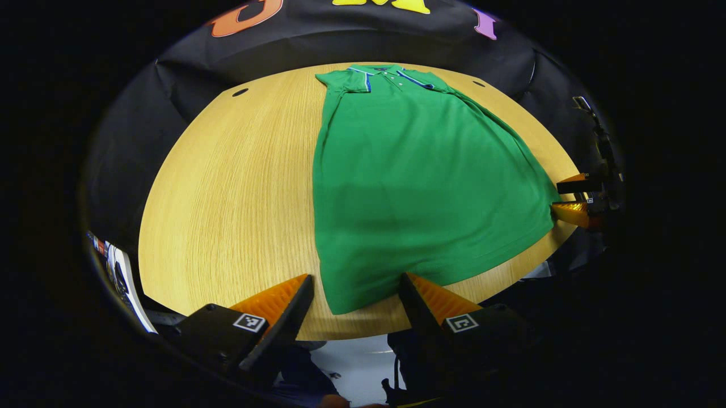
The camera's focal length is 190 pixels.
<question>From this vantage point, how far off is the green knit polo shirt at (x=420, y=187)? A rough figure will do.</question>
<answer>174 mm.</answer>
<question>From this vantage point, how far off is the round pale wooden table at (x=227, y=198)? A rough figure will do.</question>
<answer>170 mm.</answer>
<question>From this vantage point, how far off is pixel (x=257, y=120)? A rough figure will do.</question>
<answer>246 mm.</answer>
<question>From this vantage point, how far off is pixel (x=293, y=231)? A rough figure will do.</question>
<answer>156 mm.</answer>
